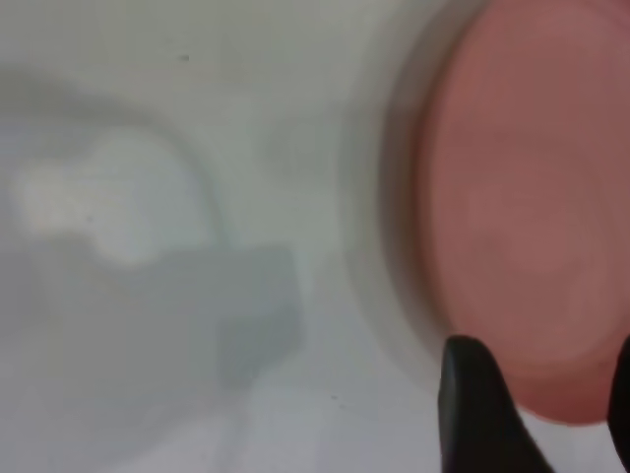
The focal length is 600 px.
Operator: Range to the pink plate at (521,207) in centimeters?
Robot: 27.2
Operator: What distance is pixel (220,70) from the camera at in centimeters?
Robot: 19.7
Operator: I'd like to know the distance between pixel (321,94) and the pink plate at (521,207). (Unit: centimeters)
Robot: 11.1
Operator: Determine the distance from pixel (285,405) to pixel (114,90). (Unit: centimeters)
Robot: 12.1
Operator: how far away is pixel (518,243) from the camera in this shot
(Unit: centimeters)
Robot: 27.3
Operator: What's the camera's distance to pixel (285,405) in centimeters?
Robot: 21.8
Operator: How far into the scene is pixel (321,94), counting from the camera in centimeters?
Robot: 21.7
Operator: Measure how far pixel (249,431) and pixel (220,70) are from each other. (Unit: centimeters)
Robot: 12.3
